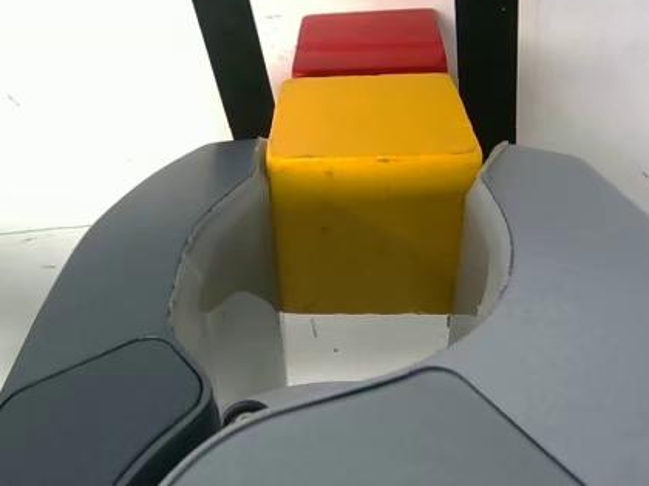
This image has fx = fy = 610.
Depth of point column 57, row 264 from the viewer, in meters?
0.262
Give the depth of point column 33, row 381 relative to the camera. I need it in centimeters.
7.1
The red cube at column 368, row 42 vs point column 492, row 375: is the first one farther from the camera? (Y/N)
Y
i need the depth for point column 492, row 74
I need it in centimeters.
19.6
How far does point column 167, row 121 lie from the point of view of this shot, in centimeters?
21.1
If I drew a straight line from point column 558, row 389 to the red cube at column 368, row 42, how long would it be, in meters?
0.122
